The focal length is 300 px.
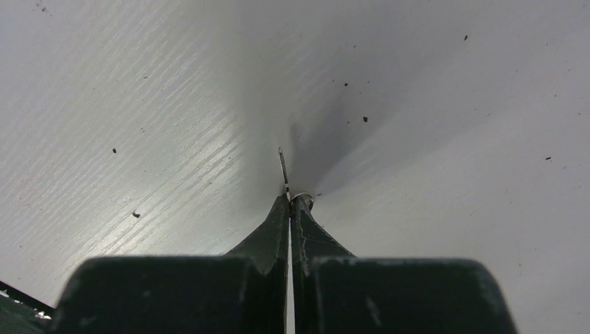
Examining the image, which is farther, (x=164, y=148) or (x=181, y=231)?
(x=181, y=231)

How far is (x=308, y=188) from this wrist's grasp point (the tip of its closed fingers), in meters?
0.011

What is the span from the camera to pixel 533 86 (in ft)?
0.433

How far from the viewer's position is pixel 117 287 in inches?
1.27

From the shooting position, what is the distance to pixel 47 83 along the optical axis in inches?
4.76

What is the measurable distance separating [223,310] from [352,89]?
114 millimetres

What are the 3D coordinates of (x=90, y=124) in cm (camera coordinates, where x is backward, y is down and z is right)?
(-13.0, -1.9, -8.8)

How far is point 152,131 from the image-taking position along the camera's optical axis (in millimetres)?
133

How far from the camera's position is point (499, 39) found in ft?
0.401

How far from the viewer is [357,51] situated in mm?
121

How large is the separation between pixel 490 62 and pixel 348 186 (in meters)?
0.081

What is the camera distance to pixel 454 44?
12.2cm

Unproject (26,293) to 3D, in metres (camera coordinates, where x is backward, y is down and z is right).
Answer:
(-0.175, 0.074, -0.156)

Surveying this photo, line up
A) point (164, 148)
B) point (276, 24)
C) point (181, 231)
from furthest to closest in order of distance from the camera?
point (181, 231), point (164, 148), point (276, 24)

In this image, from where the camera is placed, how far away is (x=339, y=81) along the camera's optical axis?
12.7cm

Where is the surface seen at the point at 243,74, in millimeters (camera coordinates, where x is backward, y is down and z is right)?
(-124, -38, -20)

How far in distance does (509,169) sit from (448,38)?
0.253 feet

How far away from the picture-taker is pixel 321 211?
6.19 inches

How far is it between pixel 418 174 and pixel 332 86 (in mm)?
63

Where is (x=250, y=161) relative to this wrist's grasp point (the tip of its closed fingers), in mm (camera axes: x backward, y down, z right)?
(8, -20, -18)

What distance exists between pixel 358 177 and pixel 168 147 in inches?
3.59

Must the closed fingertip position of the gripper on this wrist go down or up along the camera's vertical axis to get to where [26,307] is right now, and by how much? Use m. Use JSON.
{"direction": "down", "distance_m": 0.067}

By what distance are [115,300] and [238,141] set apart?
109 millimetres

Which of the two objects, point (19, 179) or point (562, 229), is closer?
point (19, 179)

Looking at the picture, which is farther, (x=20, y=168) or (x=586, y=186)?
(x=586, y=186)

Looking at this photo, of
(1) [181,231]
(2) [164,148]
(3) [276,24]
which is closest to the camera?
(3) [276,24]

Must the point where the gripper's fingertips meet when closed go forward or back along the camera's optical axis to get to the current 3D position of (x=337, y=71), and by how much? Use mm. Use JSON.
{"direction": "back", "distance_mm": 25}
